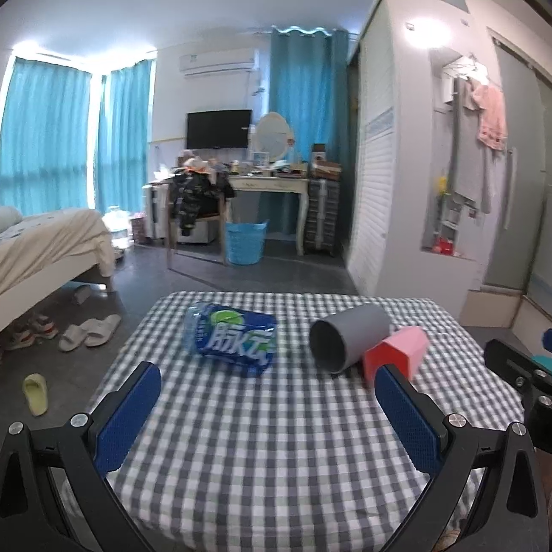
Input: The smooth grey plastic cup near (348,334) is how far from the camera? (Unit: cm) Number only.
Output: 28.9
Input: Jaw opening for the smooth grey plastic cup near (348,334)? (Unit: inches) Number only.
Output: 2.5
